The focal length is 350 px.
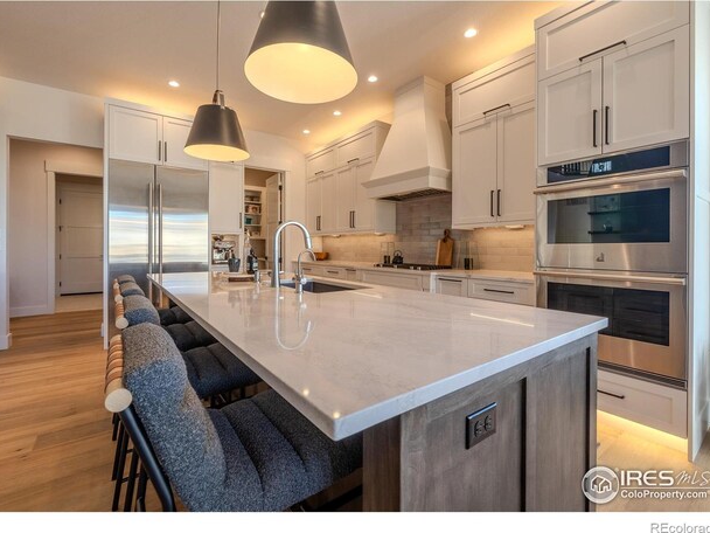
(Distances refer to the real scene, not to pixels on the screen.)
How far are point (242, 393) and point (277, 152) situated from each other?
167 inches

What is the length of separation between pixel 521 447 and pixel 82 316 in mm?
6581

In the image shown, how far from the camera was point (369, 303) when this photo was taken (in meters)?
1.54

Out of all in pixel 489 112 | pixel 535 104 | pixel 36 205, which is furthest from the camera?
pixel 36 205

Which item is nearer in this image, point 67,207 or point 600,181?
point 600,181

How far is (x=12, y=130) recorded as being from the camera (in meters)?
3.65

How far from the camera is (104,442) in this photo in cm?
199

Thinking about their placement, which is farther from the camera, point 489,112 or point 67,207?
point 67,207

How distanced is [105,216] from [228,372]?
328 cm

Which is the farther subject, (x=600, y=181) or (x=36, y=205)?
(x=36, y=205)

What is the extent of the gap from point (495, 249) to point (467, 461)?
9.80ft

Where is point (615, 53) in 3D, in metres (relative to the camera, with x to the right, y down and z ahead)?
(1.53, -1.25, 2.06)

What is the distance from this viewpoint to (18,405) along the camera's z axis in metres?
2.46

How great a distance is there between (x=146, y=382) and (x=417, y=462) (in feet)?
1.71

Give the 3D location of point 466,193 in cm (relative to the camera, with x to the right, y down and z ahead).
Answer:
(106, -69, 331)

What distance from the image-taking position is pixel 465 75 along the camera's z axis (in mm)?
3583

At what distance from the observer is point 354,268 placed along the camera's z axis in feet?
14.0

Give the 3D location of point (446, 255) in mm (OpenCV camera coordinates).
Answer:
(996, -120, 3800)

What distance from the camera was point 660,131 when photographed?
1884mm

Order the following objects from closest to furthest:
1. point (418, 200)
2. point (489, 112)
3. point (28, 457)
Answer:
point (28, 457) → point (489, 112) → point (418, 200)

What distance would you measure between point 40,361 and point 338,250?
3.82 m

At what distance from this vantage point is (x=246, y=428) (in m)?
1.01

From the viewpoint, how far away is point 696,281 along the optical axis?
1837 mm
